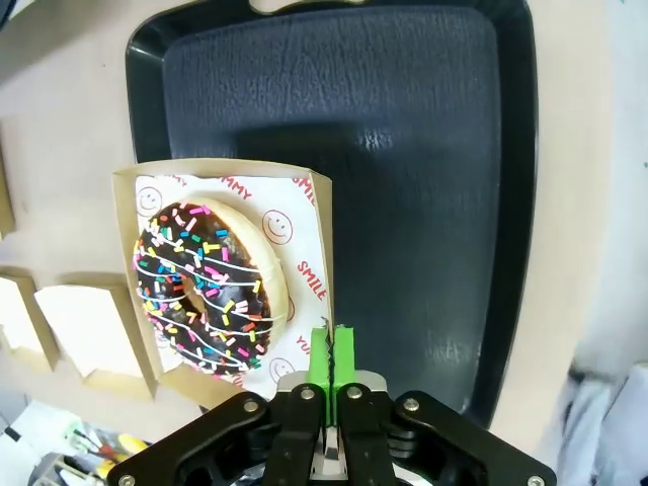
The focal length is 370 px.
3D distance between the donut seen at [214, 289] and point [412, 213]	15.6cm
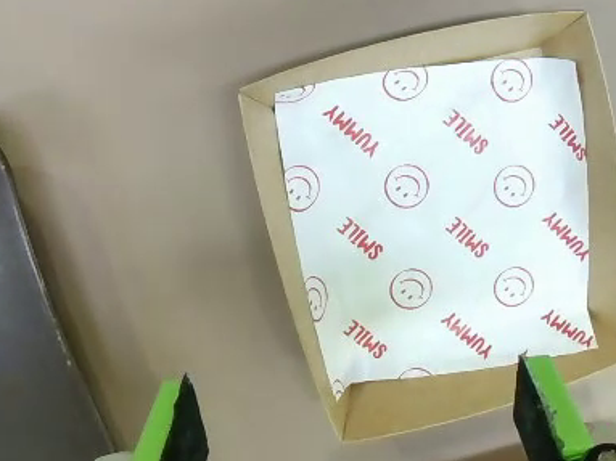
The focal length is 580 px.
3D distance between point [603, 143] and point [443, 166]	6.5cm
